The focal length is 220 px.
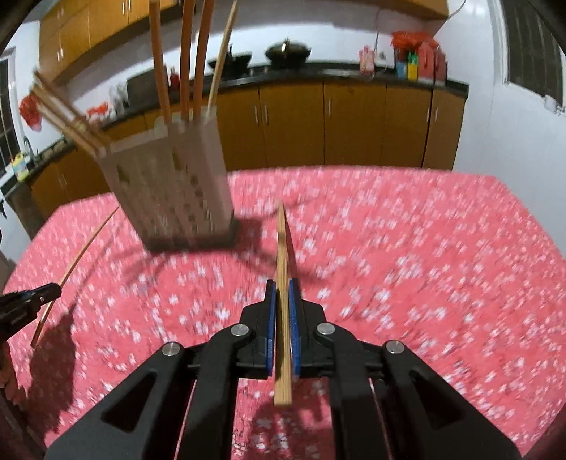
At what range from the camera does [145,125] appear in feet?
3.736

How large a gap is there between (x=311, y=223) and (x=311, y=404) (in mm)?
199

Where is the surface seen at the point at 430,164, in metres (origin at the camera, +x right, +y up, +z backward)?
(1.169, 0.518, -1.438)

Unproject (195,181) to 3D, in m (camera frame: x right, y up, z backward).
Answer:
(-0.082, 0.045, -0.194)

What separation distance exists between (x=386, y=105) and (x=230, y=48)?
1.079m

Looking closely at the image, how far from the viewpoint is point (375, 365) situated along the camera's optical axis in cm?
6.2

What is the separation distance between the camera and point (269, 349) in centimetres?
7.1

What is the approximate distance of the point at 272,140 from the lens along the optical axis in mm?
1314

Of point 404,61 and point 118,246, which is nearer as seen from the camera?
point 118,246

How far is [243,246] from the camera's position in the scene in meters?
0.249

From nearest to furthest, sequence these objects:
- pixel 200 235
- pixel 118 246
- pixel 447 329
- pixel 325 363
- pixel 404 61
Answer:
pixel 325 363, pixel 447 329, pixel 200 235, pixel 118 246, pixel 404 61

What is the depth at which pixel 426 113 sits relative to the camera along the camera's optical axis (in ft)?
3.824

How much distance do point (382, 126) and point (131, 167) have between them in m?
1.482

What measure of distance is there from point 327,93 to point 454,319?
1323 mm

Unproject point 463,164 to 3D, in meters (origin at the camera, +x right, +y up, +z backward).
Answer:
(1.453, 0.531, -1.303)

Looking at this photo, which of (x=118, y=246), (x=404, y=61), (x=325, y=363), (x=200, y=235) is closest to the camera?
(x=325, y=363)

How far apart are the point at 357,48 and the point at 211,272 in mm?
2009

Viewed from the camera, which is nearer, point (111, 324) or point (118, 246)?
point (111, 324)

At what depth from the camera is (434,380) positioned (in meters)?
0.045

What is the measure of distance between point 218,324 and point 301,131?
1318 mm

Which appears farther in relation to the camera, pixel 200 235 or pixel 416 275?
pixel 200 235

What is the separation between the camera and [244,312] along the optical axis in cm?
9.2

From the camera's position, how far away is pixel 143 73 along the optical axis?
1.269 metres
